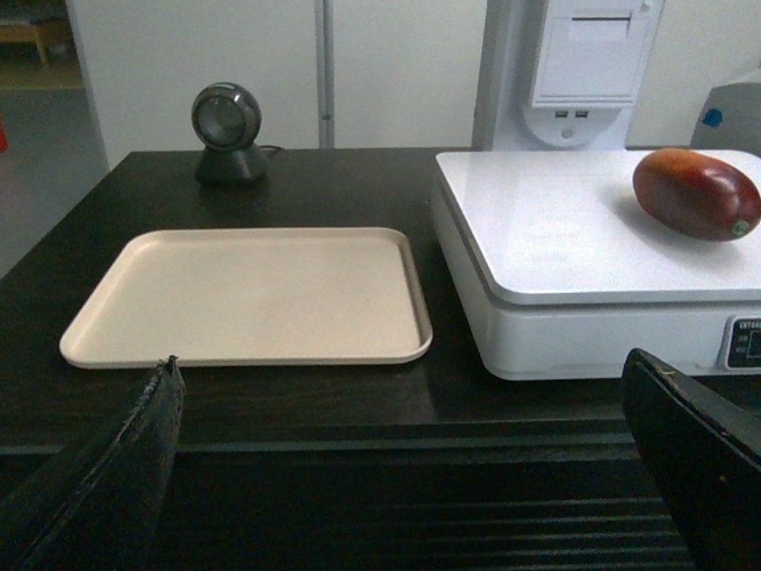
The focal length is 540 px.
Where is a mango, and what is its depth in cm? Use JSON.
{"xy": [697, 196], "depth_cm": 38.4}
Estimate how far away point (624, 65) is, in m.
0.583
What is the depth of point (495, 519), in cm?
40.6
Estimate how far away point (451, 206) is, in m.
0.498
